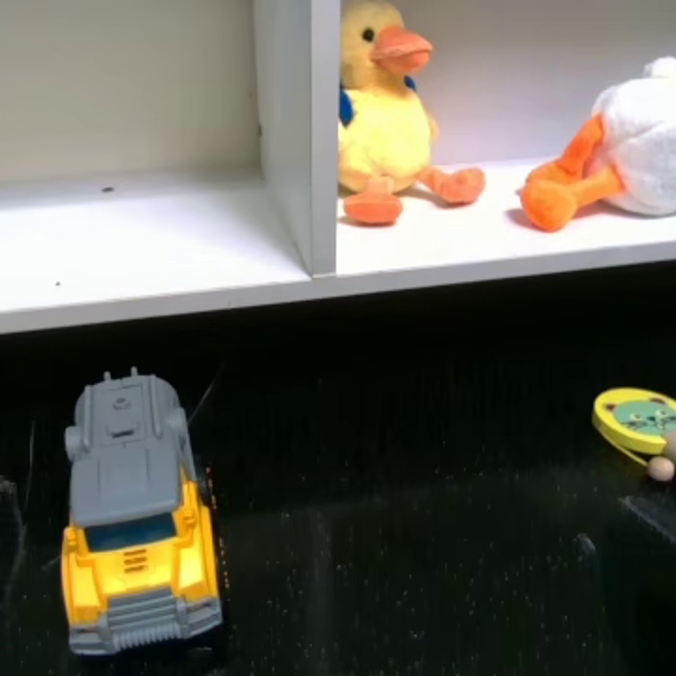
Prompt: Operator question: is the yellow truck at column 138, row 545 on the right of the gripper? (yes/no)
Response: No

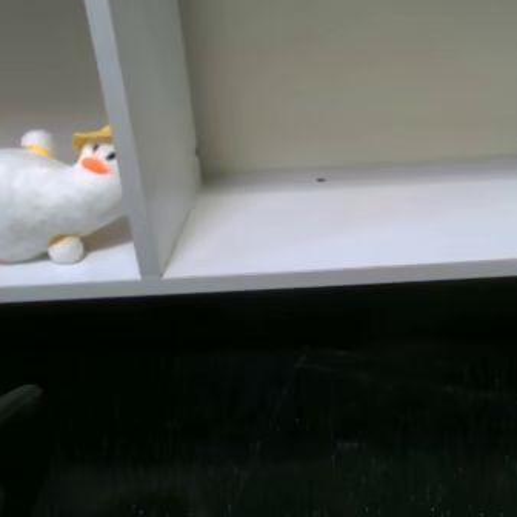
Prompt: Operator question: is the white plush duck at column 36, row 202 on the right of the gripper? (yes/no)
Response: No

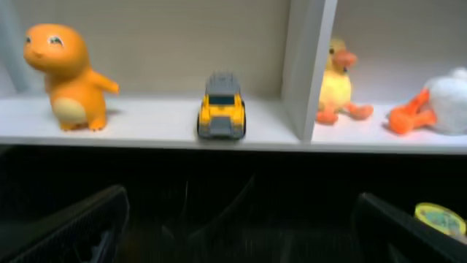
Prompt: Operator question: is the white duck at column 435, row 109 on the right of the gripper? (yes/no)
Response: Yes

